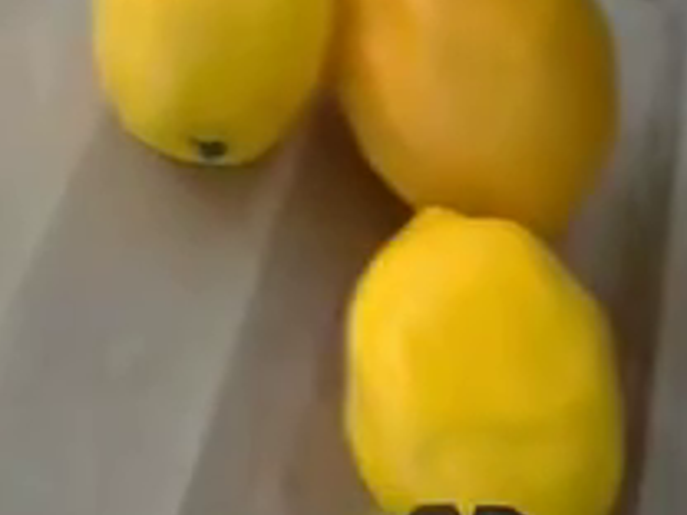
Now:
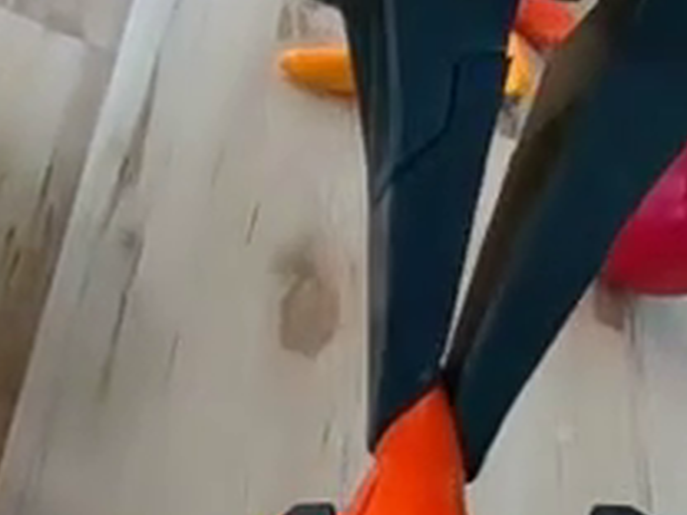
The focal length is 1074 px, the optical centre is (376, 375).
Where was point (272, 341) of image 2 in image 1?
out of view
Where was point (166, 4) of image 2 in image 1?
out of view
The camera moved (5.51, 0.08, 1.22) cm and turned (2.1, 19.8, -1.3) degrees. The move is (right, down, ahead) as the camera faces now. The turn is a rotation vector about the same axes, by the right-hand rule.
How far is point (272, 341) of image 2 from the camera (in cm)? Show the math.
Match in image 1: out of view, so can't triangulate
Estimated depth ≈ 27.1 cm
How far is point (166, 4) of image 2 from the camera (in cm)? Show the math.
Match in image 1: out of view, so can't triangulate
Estimated depth ≈ 30.9 cm
